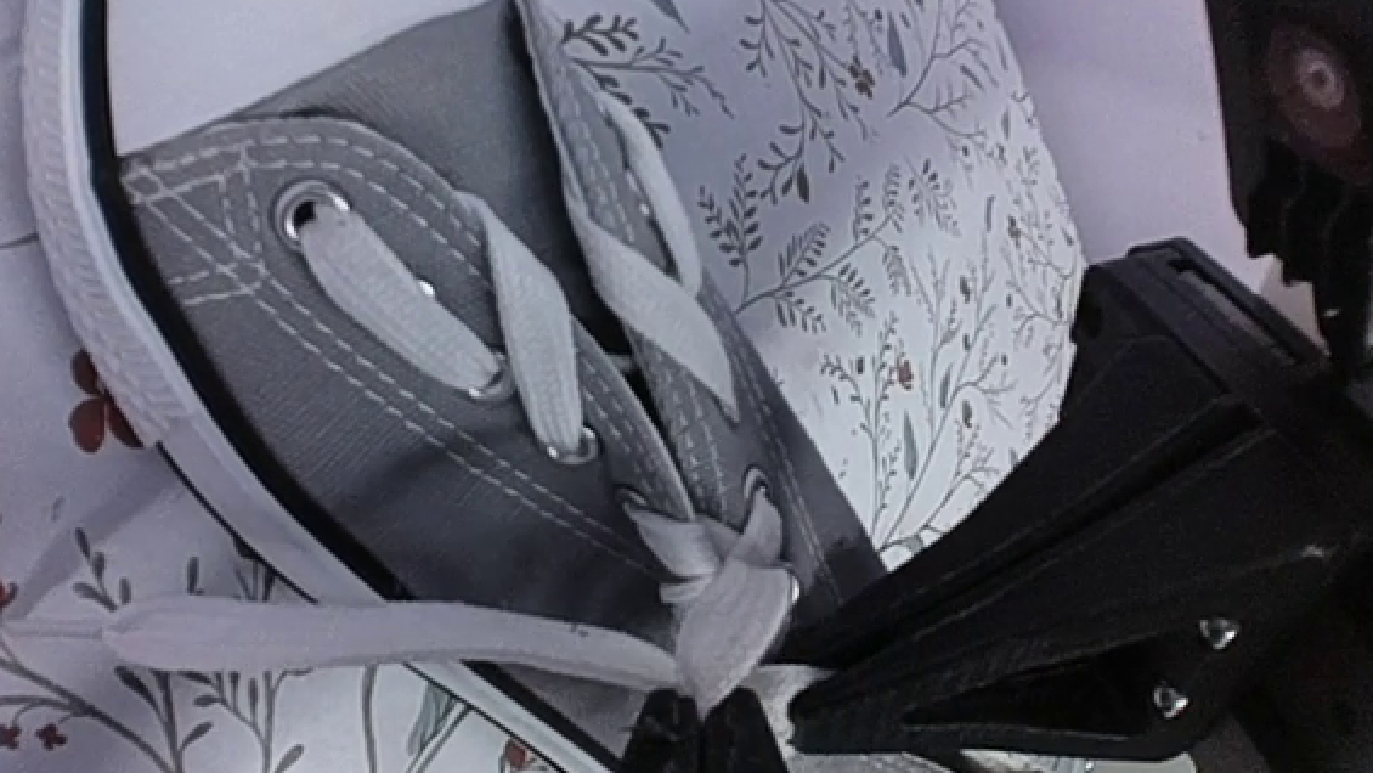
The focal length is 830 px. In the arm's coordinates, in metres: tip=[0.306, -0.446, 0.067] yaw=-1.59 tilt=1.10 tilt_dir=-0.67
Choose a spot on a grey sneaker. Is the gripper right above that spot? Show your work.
Grey sneaker: pixel (380, 271)
Going straight down, the gripper lands at: (518, 691)
Error right in the picture ≈ -0.038 m
Error up in the picture ≈ 0.053 m
Picture right, in the arm's axes = (cos(yaw), sin(yaw)) = (cos(-1.59), sin(-1.59)) = (-0.019, -1.000)
Picture up, in the arm's axes = (-sin(yaw), cos(yaw)) = (1.000, -0.019)
Move = error right × picture right + error up × picture up = -0.038 × (-0.019, -1.000) + 0.053 × (1.000, -0.019) = (0.054, 0.037) m
New position = tip + move = (0.306, -0.446) + (0.054, 0.037) = (0.360, -0.409) m
Distance to move = √(0.054² + 0.037²) = 0.065 m
Lined up (within 0.02 m)? 0.065 ≥ 0.02, so no
